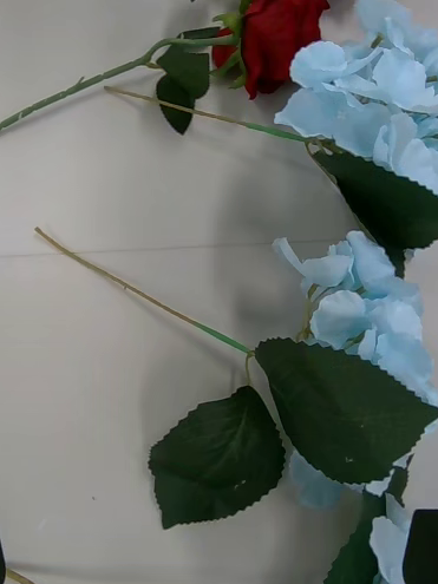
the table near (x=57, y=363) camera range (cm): 34.0
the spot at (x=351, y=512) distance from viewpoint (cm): 30.5
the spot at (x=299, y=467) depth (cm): 29.1
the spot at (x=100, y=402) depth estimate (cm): 33.1
